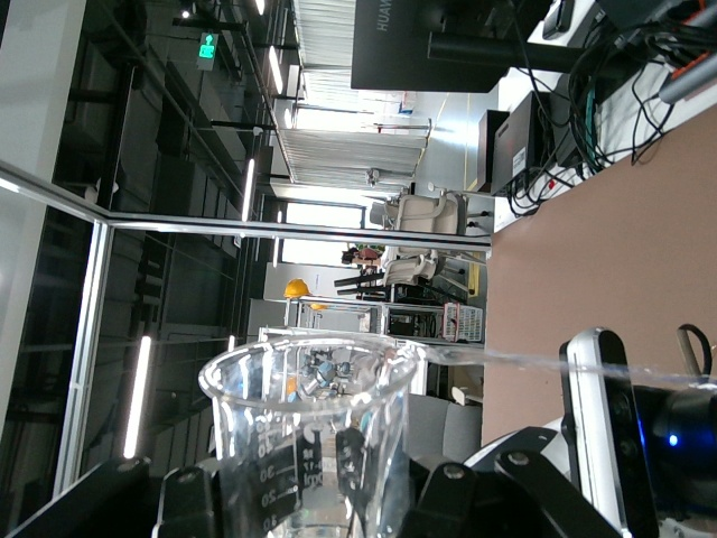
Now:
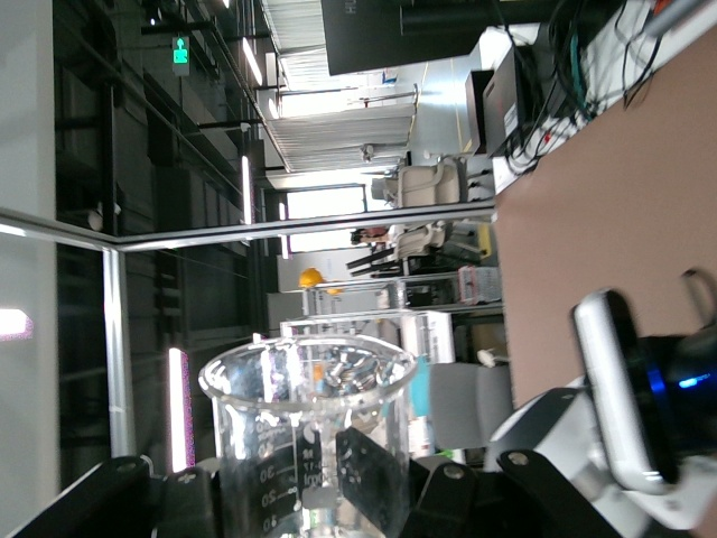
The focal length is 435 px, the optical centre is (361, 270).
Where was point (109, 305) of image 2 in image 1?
[88, 279]
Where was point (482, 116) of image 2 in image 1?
[491, 154]
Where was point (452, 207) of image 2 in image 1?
[449, 238]
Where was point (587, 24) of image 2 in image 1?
[606, 79]
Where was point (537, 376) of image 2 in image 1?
[508, 419]
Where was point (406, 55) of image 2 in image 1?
[428, 81]
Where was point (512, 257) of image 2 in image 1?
[501, 295]
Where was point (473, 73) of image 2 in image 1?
[489, 112]
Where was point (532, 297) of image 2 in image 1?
[514, 338]
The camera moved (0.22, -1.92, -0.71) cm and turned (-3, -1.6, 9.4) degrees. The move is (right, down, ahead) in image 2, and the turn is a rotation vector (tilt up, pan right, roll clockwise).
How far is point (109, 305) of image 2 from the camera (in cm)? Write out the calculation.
Match in image 1: (88, 279)
Lens distortion: small
With the camera's turn undone = (88, 279) rotated by (3, 1.6, -9.4) degrees = (108, 299)
Parallax in y = 299 - 305 = -6 px, too small to triangulate
Depth by eye ≈ 122.5 cm
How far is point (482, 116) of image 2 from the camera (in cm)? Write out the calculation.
Match in image 1: (491, 154)
Lens distortion: small
With the camera's turn undone = (491, 154) rotated by (3, 1.6, -9.4) degrees = (483, 107)
Parallax in y = 107 - 116 = -9 px, too small to triangulate
Depth by eye ≈ 119.9 cm
